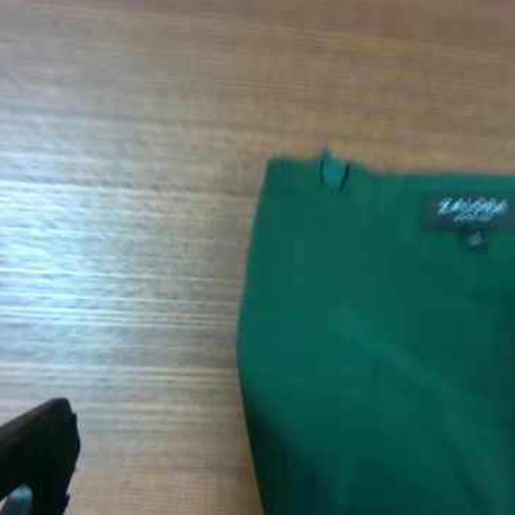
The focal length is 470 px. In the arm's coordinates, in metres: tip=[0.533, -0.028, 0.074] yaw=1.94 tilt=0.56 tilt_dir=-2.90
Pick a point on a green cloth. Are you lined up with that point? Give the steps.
Green cloth: at (411, 335)
Where the gripper would land: (285, 365)
Offset right in the image ~ 0.051 m
Offset up in the image ~ 0.012 m
Image right, in the arm's axes = (cos(yaw), sin(yaw)) = (cos(1.94), sin(1.94)) = (-0.361, 0.933)
Image up, in the arm's axes = (-sin(yaw), cos(yaw)) = (-0.933, -0.361)
Move = offset right * image right + offset up * image up = 0.051 * (-0.361, 0.933) + 0.012 * (-0.933, -0.361) = (-0.030, 0.043) m
Goal = tip + move = (0.533, -0.028) + (-0.030, 0.043) = (0.503, 0.015) m
Length of the move = sqrt((-0.030)**2 + 0.043**2) = 0.052 m
Lined up (within 0.02 m)? 0.052 >= 0.02, so no
